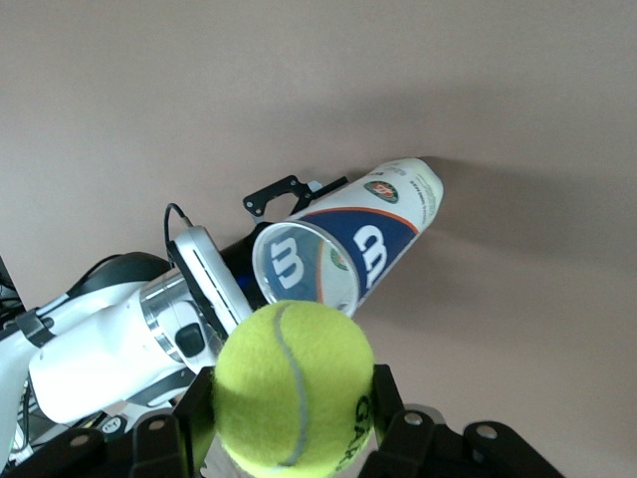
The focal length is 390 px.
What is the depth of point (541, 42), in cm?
30.2
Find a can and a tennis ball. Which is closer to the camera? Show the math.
Can: at (323, 261), depth: about 32.0 cm
Tennis ball: at (295, 367), depth: about 12.7 cm
Compare the depths: 12.7 < 32.0
Closer to the camera: tennis ball
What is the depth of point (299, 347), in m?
0.13
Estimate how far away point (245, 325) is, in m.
0.14
